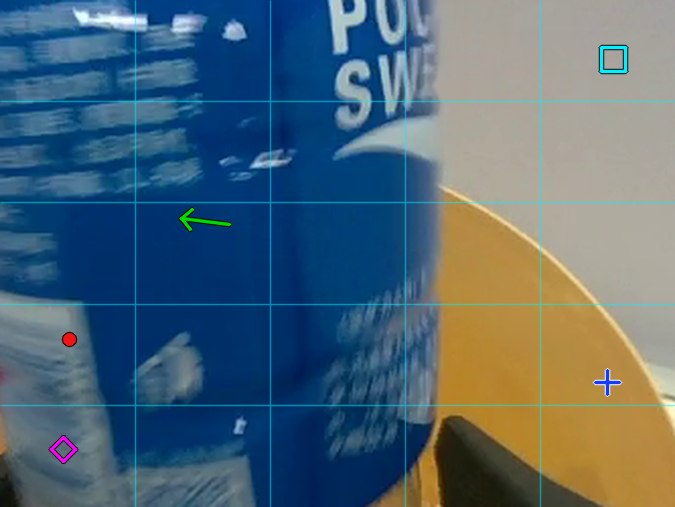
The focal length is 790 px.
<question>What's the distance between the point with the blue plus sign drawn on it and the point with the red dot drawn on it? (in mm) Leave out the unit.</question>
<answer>196</answer>
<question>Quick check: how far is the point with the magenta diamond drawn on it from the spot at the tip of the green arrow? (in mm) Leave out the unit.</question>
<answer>34</answer>
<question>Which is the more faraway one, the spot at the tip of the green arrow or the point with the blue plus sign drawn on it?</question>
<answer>point with the blue plus sign drawn on it</answer>
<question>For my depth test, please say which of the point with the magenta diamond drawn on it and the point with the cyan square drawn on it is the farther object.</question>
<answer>point with the cyan square drawn on it</answer>
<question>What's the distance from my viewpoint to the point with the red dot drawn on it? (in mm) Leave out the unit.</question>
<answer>88</answer>
